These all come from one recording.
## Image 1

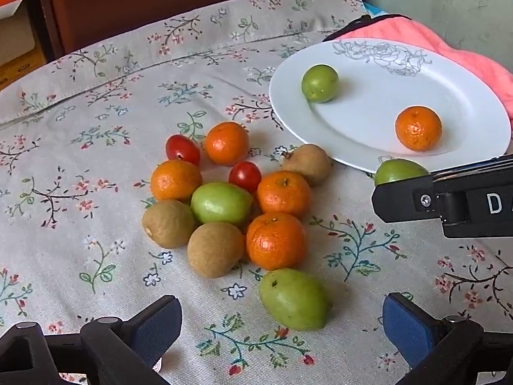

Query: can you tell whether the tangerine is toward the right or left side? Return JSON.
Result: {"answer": "left"}
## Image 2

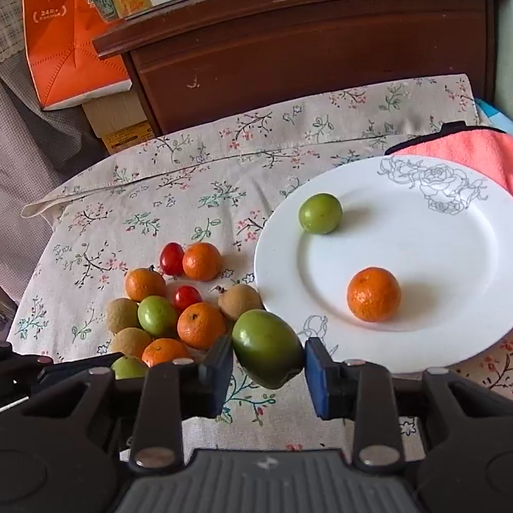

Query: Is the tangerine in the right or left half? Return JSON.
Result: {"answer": "right"}
